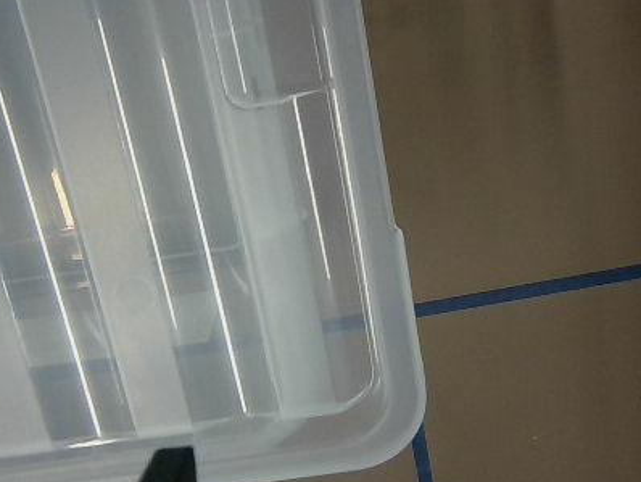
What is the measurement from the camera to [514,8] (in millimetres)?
431

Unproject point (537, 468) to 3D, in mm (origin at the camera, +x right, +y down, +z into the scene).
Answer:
(156, 163, 542)

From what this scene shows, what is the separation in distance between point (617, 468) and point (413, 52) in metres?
0.333

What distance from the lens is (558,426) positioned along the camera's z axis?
52.9 cm

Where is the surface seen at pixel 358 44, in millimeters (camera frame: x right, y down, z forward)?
(13, -70, 261)

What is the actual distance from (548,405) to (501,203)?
153 millimetres

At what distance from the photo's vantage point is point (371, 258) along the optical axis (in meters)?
0.289

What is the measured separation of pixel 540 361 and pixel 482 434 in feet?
0.223

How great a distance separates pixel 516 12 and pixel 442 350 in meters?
0.227

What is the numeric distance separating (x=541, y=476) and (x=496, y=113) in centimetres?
26.9

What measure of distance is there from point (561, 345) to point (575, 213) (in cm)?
9.5

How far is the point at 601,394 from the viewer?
1.702ft

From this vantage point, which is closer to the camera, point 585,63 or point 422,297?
point 585,63

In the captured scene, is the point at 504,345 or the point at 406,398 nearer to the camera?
the point at 406,398

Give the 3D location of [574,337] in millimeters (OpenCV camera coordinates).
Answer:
(172, 66, 504)

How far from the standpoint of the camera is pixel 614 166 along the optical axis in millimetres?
462

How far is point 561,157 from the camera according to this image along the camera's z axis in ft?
1.512

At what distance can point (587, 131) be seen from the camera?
455mm

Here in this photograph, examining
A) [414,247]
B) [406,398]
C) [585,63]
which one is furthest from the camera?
[414,247]

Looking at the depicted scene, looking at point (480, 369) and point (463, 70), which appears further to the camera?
point (480, 369)

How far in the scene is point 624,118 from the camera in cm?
45.1

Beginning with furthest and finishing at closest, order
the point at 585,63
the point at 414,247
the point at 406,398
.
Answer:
the point at 414,247 → the point at 585,63 → the point at 406,398

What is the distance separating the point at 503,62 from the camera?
0.442m
